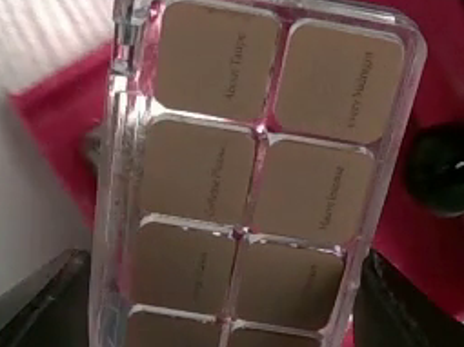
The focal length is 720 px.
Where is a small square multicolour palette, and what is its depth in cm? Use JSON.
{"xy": [259, 99], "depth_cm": 11.8}
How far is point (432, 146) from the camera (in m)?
0.22
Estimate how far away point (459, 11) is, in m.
0.20
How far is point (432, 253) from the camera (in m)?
0.32
